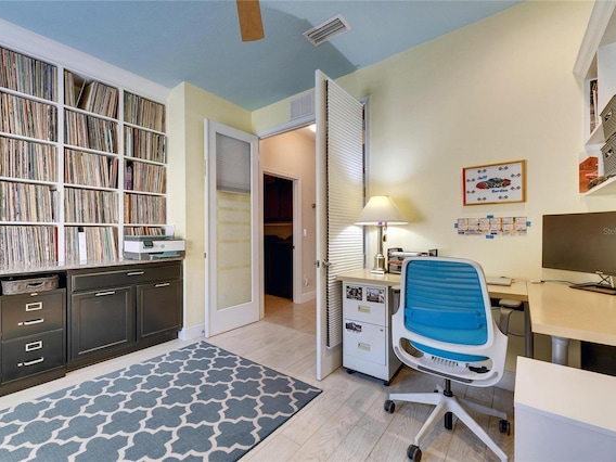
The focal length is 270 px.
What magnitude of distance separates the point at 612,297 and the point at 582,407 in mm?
1052

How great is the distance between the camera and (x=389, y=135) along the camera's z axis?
2603 millimetres

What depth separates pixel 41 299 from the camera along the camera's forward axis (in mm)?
1961

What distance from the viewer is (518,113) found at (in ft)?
6.77

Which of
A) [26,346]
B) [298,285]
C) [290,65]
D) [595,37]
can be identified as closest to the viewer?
[595,37]

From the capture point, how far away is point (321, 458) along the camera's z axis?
137 centimetres

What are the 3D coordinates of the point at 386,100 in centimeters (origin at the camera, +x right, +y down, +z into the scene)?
(73, -124, 263)

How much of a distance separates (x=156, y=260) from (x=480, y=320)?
8.78ft

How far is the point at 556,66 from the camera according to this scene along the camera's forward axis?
76.3 inches

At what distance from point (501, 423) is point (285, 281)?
3579mm

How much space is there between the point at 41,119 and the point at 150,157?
2.94ft

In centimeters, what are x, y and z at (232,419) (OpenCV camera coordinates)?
(-46, 114, 163)

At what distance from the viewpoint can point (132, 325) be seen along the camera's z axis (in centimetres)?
248

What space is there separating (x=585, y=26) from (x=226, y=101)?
3176mm

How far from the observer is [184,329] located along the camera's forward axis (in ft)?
9.37

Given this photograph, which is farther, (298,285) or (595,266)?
(298,285)

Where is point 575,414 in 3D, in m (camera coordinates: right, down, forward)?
(0.70, 0.49, 0.76)

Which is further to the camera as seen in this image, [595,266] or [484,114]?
[484,114]

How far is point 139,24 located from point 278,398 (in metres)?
2.96

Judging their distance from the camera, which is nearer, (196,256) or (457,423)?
(457,423)

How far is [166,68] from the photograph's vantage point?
2643 mm

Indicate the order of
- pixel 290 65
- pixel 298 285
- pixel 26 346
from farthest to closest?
pixel 298 285, pixel 290 65, pixel 26 346

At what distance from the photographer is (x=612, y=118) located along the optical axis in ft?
4.42
